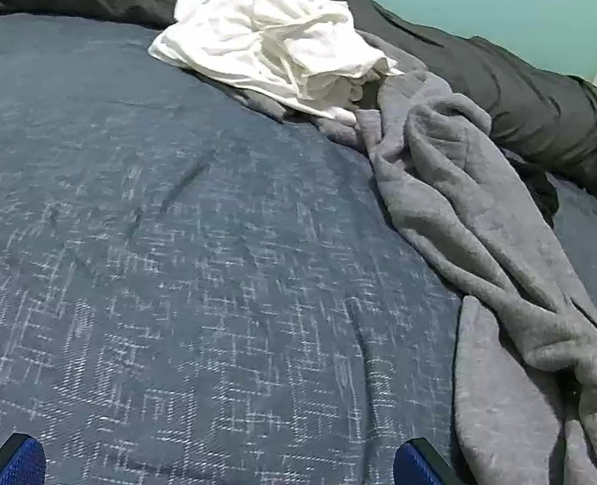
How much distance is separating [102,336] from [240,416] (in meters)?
0.076

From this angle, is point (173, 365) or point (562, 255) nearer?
point (173, 365)

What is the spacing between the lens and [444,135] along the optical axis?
1.385 ft

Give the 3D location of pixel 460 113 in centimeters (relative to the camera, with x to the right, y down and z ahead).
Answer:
(19.8, -15.8, 47.3)

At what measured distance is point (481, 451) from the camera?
19.9 centimetres

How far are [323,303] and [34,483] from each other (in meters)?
0.198

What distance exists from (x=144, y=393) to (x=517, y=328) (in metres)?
0.271

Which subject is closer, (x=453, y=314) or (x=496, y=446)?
(x=496, y=446)

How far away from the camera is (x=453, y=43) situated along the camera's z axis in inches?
35.83

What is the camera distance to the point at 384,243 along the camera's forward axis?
0.351m

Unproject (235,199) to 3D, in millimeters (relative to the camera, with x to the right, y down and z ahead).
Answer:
(-47, -33, 319)

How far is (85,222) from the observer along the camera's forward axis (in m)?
0.237

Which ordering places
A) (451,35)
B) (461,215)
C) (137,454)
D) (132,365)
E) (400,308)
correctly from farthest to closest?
(451,35) → (461,215) → (400,308) → (132,365) → (137,454)

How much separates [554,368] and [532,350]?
0.90 inches

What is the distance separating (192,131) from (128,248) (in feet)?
0.624

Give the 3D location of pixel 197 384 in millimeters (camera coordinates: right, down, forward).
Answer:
(-46, 65, 183)

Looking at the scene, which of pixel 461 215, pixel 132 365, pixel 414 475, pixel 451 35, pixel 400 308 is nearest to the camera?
pixel 414 475

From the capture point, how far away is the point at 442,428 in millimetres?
218

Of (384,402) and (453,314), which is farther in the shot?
(453,314)

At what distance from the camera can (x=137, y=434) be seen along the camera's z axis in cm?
15.4

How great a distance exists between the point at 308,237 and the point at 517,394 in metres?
0.188

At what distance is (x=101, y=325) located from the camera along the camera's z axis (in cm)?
18.6

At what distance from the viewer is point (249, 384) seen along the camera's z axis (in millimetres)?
195
